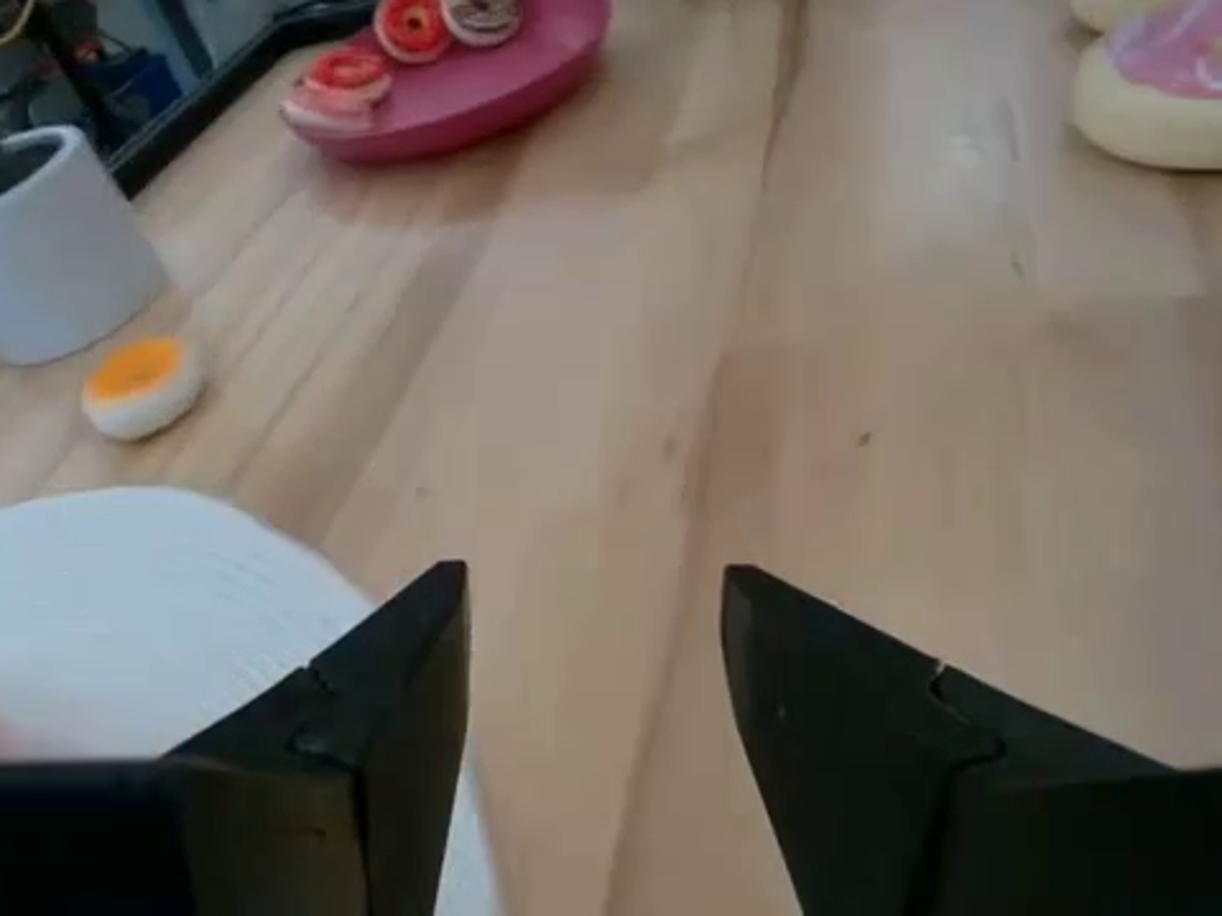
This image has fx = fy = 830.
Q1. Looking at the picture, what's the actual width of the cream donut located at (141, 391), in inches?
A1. 1.8

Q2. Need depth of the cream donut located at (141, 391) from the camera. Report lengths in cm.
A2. 31.8

